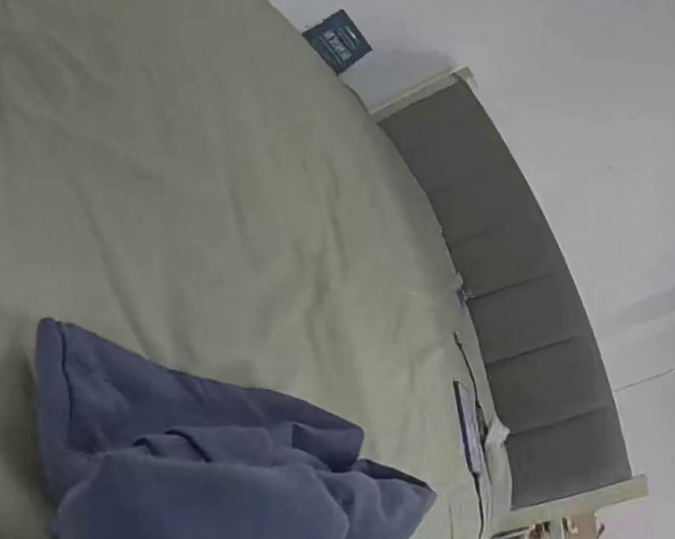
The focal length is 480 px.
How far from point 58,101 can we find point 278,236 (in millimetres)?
191

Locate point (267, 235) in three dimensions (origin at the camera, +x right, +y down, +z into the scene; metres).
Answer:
(-0.048, -0.025, 0.342)

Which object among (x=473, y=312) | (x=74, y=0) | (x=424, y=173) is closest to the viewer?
(x=74, y=0)

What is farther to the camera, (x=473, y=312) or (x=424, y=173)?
(x=424, y=173)

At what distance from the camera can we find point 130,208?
0.689ft

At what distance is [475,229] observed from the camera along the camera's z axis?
1.21 m

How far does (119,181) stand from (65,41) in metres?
0.10

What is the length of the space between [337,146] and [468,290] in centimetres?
59.6

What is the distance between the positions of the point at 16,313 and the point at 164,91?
20.9 cm

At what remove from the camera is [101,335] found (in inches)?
6.35

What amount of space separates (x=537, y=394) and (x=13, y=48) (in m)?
1.09

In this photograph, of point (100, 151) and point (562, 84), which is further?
point (562, 84)

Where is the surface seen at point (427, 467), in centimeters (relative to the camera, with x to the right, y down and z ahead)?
(11.2, 21.6, 51.8)

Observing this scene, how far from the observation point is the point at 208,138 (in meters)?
0.32

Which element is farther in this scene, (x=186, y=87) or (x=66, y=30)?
(x=186, y=87)

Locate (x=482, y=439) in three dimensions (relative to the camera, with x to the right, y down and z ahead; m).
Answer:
(0.297, 0.310, 0.891)

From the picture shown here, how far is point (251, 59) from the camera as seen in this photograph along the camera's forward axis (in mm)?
531

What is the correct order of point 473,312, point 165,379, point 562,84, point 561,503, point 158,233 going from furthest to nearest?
point 562,84
point 473,312
point 561,503
point 158,233
point 165,379

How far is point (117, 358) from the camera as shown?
0.15 m

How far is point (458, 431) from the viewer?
2.488ft

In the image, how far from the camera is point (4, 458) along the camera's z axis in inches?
4.12

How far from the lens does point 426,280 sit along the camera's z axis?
0.89 metres

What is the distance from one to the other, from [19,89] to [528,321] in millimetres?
1088
